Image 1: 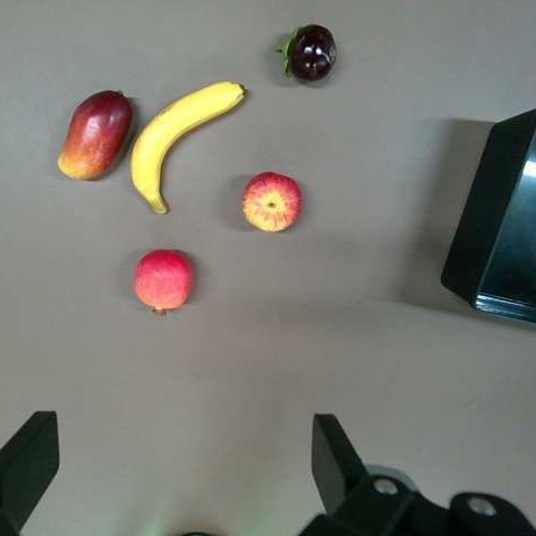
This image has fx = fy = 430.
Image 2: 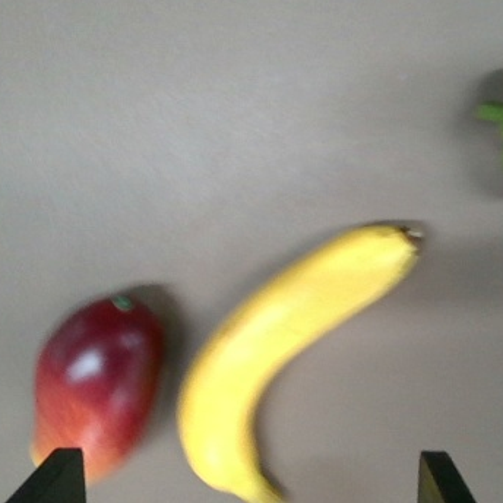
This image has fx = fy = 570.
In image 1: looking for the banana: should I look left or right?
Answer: left
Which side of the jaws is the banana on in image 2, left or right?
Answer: right
